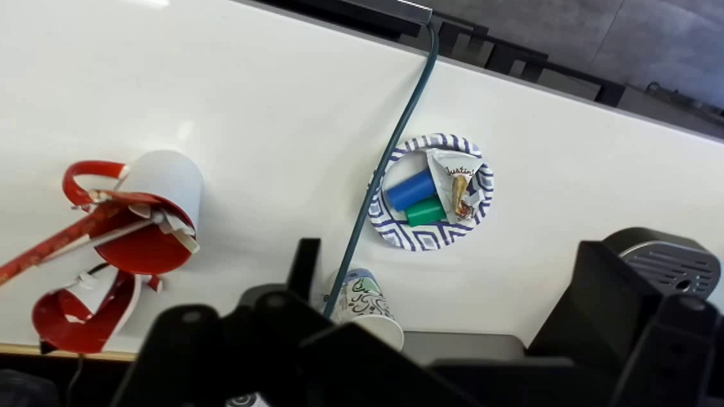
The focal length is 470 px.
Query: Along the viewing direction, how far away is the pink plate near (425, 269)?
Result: There isn't a pink plate in this view.
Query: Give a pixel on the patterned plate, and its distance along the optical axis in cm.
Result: (422, 238), 57.6 cm
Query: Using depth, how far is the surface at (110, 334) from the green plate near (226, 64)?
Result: I'd need a view that shows the green plate, and this one doesn't.
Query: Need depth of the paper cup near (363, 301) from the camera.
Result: Around 53.8 cm
